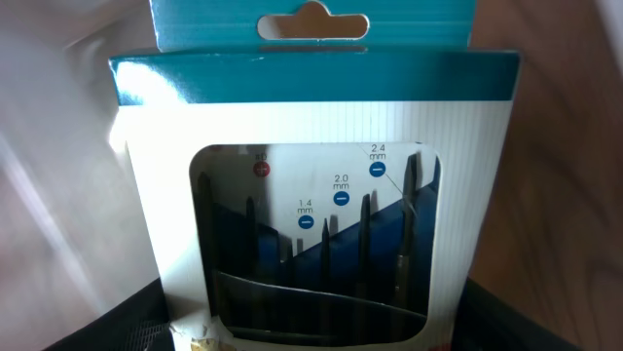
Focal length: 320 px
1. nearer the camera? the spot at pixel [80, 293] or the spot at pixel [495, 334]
the spot at pixel [495, 334]
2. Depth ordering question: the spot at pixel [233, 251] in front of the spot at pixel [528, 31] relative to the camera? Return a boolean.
true
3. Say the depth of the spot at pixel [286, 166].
approximately 8.1 cm
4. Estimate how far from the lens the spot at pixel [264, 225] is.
approximately 8.2 cm
